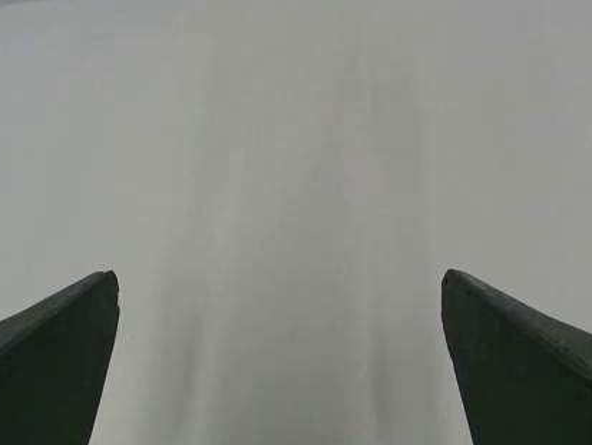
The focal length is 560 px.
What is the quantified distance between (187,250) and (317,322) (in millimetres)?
97

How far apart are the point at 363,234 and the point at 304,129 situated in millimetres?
94

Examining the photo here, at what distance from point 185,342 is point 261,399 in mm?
56

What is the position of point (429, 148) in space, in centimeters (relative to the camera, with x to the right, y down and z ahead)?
(8.5, -4.7, 36.2)

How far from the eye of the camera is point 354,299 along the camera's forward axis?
1.032 ft

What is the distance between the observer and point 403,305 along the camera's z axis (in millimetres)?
308

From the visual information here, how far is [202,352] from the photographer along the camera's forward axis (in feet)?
1.023

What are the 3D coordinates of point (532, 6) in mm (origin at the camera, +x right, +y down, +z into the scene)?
(175, -160, 417)

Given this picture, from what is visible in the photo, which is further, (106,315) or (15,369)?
(106,315)

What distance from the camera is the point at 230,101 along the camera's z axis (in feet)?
1.364

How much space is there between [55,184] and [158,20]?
179 millimetres

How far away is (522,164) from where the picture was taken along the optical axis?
13.55 inches

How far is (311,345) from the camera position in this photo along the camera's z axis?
11.98 inches

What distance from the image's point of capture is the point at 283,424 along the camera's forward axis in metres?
0.284

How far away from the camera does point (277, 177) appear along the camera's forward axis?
1.212 ft

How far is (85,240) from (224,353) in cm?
13.1

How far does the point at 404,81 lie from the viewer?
1.306ft

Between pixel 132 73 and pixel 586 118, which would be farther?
pixel 132 73

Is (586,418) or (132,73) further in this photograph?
(132,73)

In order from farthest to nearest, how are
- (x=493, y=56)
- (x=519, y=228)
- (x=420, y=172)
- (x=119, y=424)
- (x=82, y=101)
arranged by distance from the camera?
(x=82, y=101)
(x=493, y=56)
(x=420, y=172)
(x=519, y=228)
(x=119, y=424)

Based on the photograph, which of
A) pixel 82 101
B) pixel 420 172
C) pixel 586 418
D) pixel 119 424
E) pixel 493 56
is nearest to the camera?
pixel 586 418

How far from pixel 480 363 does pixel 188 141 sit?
0.315 meters

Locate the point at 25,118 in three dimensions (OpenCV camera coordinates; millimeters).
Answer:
(-219, -84, 445)
